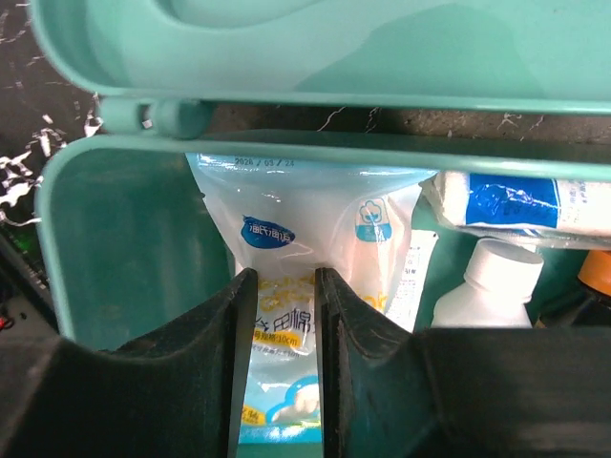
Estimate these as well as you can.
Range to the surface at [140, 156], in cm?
11.2 cm
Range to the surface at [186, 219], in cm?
15.7 cm
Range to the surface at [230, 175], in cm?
13.0 cm
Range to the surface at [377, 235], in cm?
14.0 cm
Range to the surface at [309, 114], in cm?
19.3 cm
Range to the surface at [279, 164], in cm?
12.7 cm
